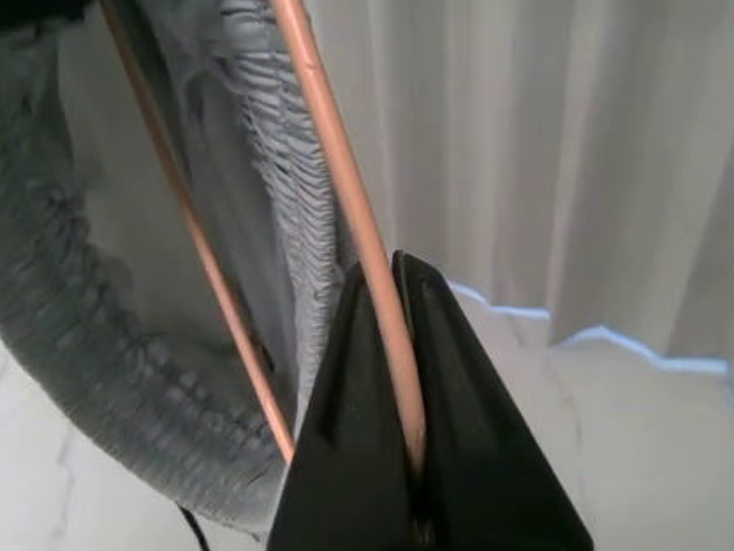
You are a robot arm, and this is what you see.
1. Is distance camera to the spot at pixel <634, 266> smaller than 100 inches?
Yep.
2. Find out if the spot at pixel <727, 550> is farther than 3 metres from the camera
Nope.
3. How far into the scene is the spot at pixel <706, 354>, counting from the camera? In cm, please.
128.2 centimetres.
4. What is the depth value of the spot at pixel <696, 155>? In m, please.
1.025 metres.
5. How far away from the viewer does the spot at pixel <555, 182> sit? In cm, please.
121.2 centimetres.
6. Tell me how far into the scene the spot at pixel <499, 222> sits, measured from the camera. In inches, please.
53.0 inches.
